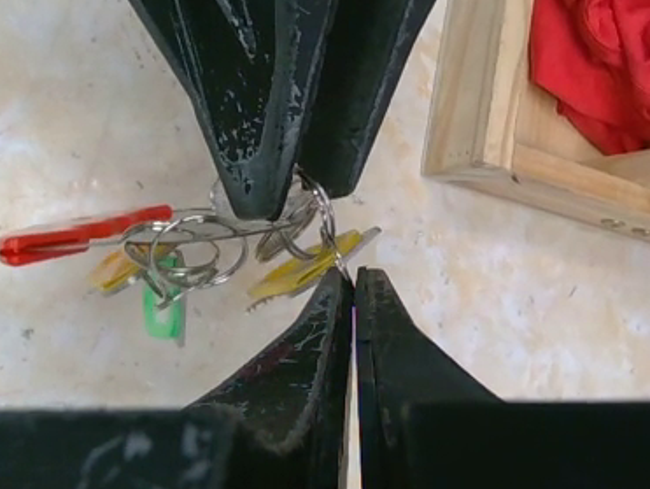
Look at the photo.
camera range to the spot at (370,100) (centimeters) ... 13.3
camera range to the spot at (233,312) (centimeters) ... 30.2
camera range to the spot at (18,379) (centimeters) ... 26.9
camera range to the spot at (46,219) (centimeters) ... 27.3
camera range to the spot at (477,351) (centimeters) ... 35.3
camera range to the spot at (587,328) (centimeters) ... 38.4
